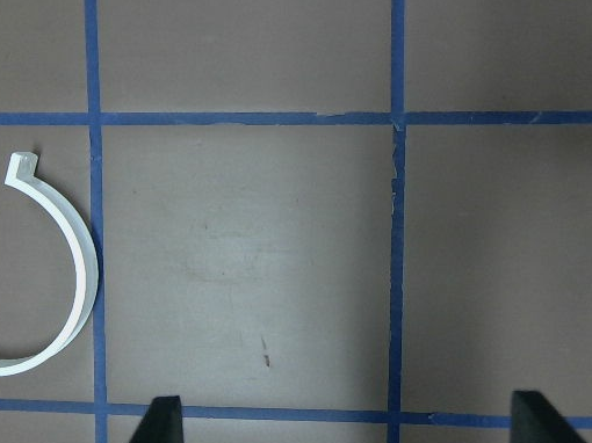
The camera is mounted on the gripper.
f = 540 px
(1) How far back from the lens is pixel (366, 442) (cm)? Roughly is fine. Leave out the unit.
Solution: 44
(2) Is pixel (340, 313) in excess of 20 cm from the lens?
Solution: Yes.
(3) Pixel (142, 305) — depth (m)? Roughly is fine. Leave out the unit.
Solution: 0.44
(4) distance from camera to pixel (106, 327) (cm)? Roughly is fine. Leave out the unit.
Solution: 45
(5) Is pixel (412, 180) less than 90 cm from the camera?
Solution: Yes.
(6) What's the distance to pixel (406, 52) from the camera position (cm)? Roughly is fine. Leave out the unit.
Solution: 41
